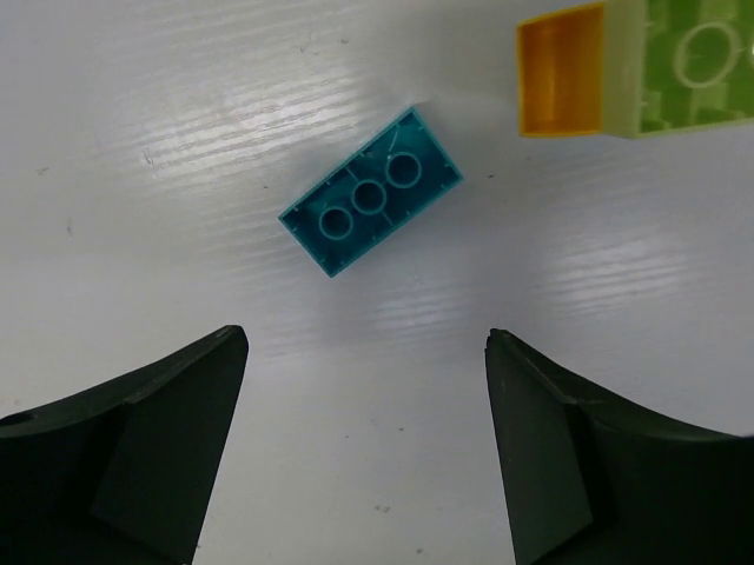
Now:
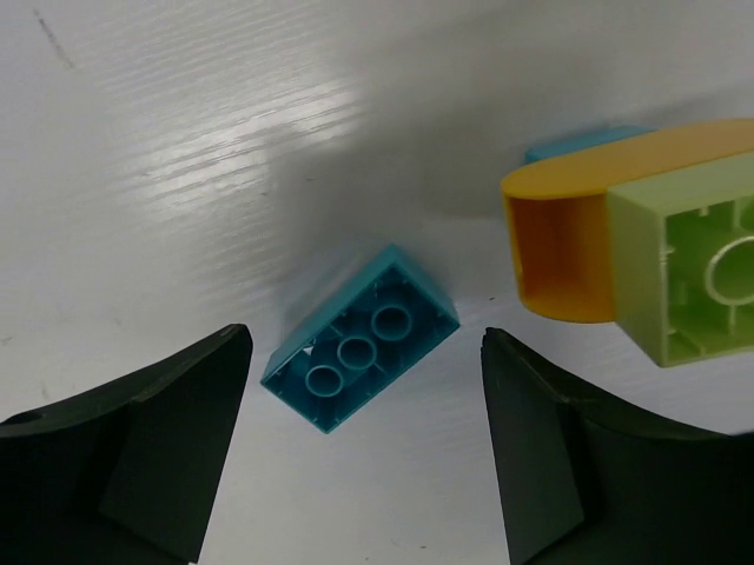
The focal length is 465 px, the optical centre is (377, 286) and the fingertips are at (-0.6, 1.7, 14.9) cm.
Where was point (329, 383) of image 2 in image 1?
[340, 225]
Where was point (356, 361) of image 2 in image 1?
[367, 206]
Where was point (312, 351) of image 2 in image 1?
[329, 190]
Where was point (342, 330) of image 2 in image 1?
[357, 174]
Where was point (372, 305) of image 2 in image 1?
[388, 151]
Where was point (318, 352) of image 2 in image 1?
[334, 193]
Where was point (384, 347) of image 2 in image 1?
[394, 195]
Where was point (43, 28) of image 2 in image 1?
out of view
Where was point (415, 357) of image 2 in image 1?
[420, 206]
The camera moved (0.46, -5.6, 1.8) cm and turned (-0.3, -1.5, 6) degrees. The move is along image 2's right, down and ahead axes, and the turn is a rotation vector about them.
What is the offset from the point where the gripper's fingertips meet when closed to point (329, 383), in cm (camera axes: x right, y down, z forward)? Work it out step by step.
In image 1: (340, 225)
Lens distortion: small
Corrected for the turn = (340, 225) rotated by (0.3, 1.5, -6) degrees = (346, 226)
Parallax in y = 226 - 383 = -157 px
Pixels from centre = 226 - 286 = -60 px
Depth = (focal length * move down - pixels from centre * move ahead) / parallax = (465 * (-5.6) - (-60) * 1.8) / (-157) = (-2604 - (-108)) / (-157) = -2496 / (-157) = 15.9 cm
Right of the camera = (x - centre x) * depth / focal length = (329 - 377) * 15.9 / 465 = -1.6 cm
Down from the camera = (y - centre y) * depth / focal length = (383 - 286) * 15.9 / 465 = 3.3 cm
From the fingertips = (right, down, depth) - fingertips = (-1.6, 3.3, 15.9) - (-0.6, 1.7, 14.9) = (-1.0, 1.6, 1.0) cm
Between the fingers? maybe
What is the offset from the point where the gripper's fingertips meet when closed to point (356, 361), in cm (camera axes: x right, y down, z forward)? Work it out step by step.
In image 1: (367, 206)
Lens distortion: small
Corrected for the turn = (367, 206) rotated by (0.3, 1.5, -6) degrees = (371, 204)
Parallax in y = 204 - 361 = -157 px
Pixels from centre = 204 - 286 = -82 px
Depth = (focal length * move down - pixels from centre * move ahead) / parallax = (465 * (-5.6) - (-82) * 1.8) / (-157) = (-2604 - (-147.6)) / (-157) = -2456.4 / (-157) = 15.6 cm
Right of the camera = (x - centre x) * depth / focal length = (356 - 377) * 15.6 / 465 = -0.7 cm
Down from the camera = (y - centre y) * depth / focal length = (361 - 286) * 15.6 / 465 = 2.5 cm
From the fingertips = (right, down, depth) - fingertips = (-0.7, 2.5, 15.6) - (-0.6, 1.7, 14.9) = (-0.1, 0.8, 0.7) cm
Between the fingers? maybe
